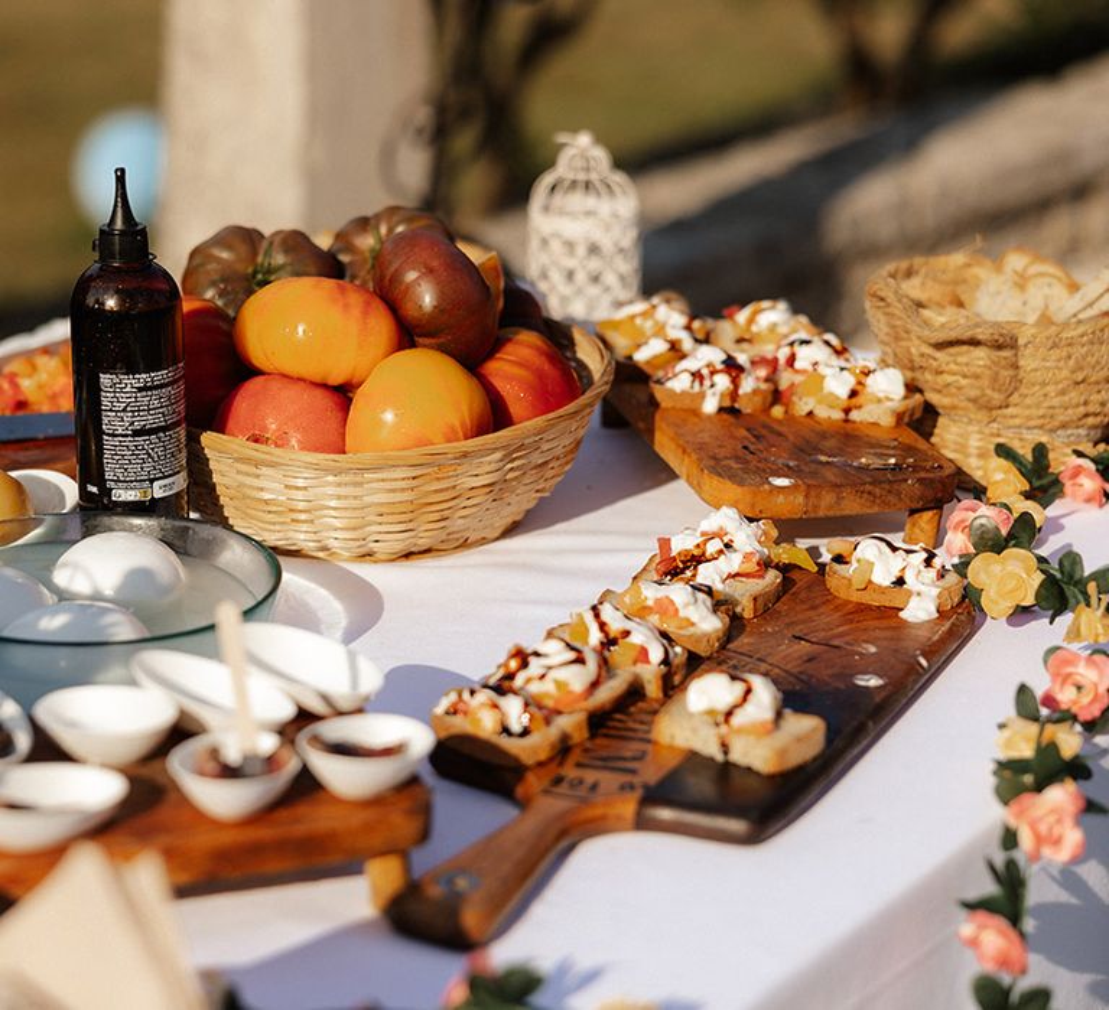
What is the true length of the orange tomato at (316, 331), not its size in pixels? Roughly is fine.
Best guess, 0.1 meters.
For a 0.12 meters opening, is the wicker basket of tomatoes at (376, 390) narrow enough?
no
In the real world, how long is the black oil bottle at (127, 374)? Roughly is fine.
0.2 meters, roughly.
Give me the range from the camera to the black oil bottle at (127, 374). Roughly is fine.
The camera is 1.4 meters from the black oil bottle at (127, 374).
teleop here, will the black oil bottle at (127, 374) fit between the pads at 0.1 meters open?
yes
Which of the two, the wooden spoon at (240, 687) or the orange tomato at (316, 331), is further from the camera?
The orange tomato, it's more distant.
